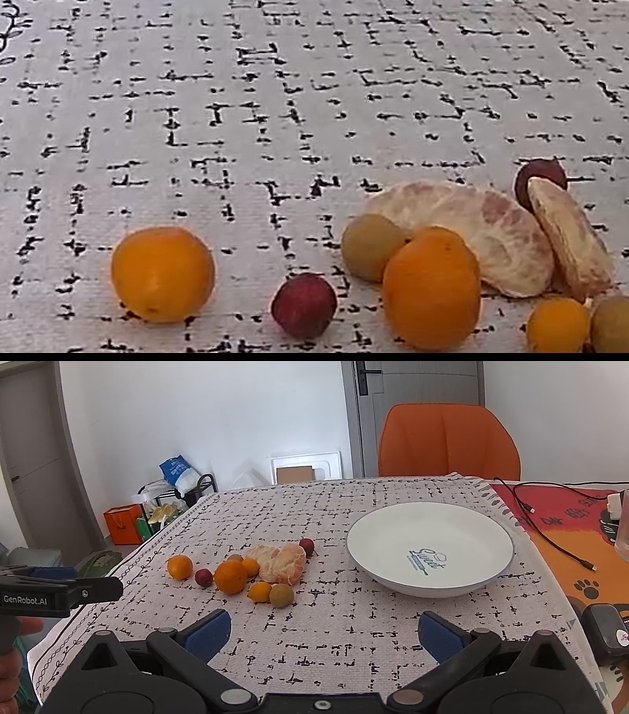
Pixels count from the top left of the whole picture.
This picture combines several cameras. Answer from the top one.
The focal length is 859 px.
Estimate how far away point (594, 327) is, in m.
0.31
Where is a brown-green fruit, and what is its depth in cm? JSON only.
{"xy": [619, 329], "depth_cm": 30.5}
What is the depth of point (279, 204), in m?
0.39
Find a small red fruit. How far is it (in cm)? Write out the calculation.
Pixel: (302, 305)
Endpoints: (287, 338), (318, 275)
Apparent span = √((318 - 287)² + (338 - 275)²) = 70 px
Physical span ≈ 2.6 cm
Depth = focal length × physical span / apparent span = 859 × 2.6 / 70 = 31.9 cm
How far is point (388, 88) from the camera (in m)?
0.49
